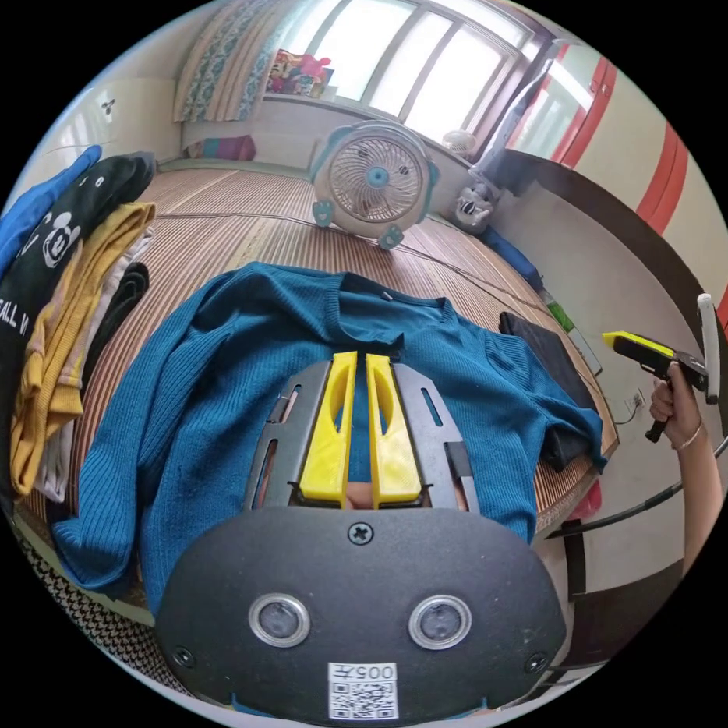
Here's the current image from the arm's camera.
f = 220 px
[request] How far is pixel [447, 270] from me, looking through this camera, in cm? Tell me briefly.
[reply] The estimated depth of pixel [447, 270] from the camera is 66.5cm.
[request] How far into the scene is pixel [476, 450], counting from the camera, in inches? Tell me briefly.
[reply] The z-distance from the camera to pixel [476, 450] is 10.8in.
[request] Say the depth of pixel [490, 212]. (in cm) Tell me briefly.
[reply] Pixel [490, 212] lies at roughly 128.3cm from the camera.
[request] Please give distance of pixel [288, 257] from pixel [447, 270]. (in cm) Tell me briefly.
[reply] Going straight from pixel [288, 257] to pixel [447, 270] covers 51.5cm.
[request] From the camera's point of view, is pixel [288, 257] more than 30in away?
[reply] No.
